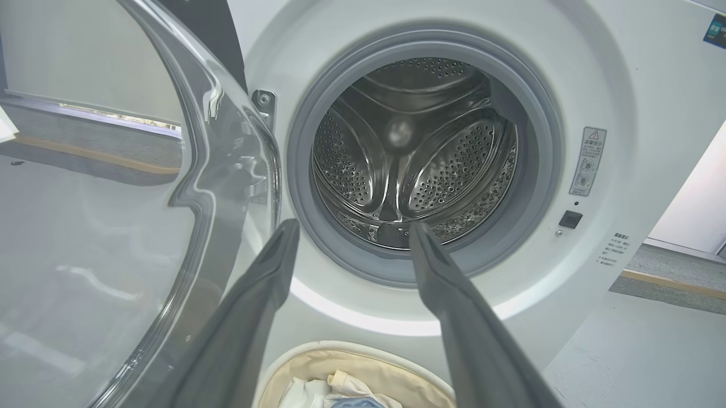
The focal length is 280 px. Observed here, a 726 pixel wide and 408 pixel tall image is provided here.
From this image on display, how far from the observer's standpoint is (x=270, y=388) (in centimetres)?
36.4

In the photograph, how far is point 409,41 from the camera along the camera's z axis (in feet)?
0.93

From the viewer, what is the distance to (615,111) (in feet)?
0.96

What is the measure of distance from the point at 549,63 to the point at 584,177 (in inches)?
5.58

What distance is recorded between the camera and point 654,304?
1.08 m

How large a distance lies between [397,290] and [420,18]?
0.35 m

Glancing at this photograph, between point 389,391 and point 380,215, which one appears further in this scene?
point 380,215

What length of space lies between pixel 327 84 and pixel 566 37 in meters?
0.25

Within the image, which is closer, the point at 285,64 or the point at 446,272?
the point at 446,272

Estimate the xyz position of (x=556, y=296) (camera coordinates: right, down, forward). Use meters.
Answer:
(0.268, 0.138, 0.380)

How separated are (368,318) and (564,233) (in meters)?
0.30

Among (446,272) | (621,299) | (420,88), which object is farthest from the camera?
(621,299)

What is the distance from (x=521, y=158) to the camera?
341mm

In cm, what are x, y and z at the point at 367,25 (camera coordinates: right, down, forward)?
(0.6, -17.1, 28.0)

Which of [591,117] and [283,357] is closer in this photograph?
[591,117]

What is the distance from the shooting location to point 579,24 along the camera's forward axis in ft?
0.86

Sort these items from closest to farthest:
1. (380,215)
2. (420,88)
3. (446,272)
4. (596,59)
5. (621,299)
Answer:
(446,272), (596,59), (420,88), (380,215), (621,299)

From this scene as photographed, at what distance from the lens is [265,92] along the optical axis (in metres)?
0.31

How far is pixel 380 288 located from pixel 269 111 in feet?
0.96

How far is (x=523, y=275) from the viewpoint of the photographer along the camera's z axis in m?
0.39

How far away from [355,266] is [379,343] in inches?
5.48

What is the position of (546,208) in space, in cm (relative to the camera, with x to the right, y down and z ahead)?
(23.0, 1.5, 34.6)

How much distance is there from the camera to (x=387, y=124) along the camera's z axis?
2.112 feet
